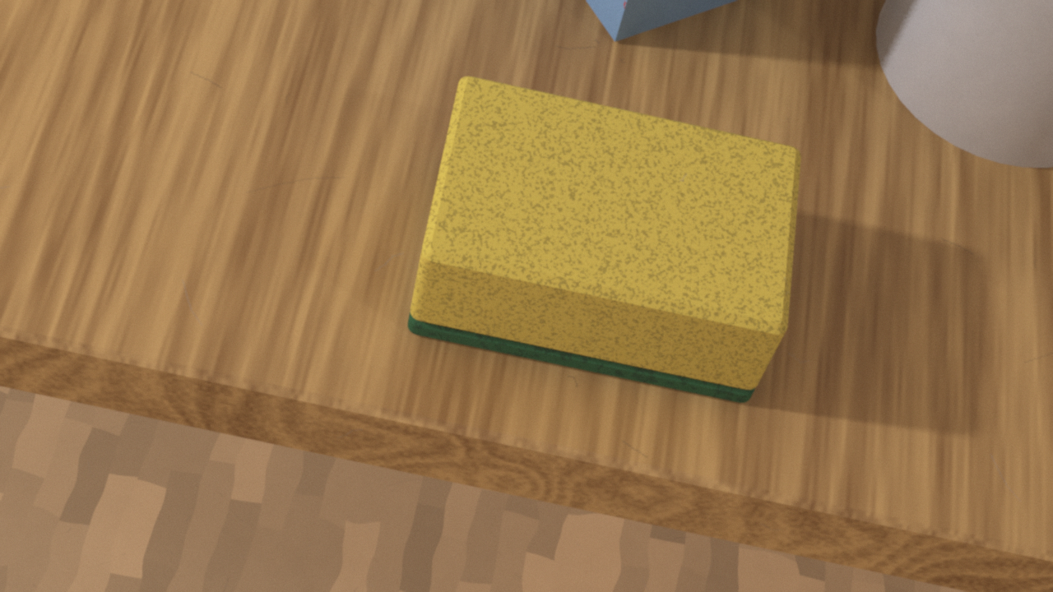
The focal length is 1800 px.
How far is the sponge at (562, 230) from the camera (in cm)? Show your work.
Actual span ≈ 9.1 cm
Opposite edges: (432, 203), (791, 280)
Apparent span = sqrt((791 - 432)^2 + (280 - 203)^2) = 367 px
Distance = focal length * actual span / apparent span = 1800 * 9.1 / 367 = 44.6 cm
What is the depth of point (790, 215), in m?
0.459
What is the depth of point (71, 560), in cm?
105.5
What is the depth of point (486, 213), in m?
0.445
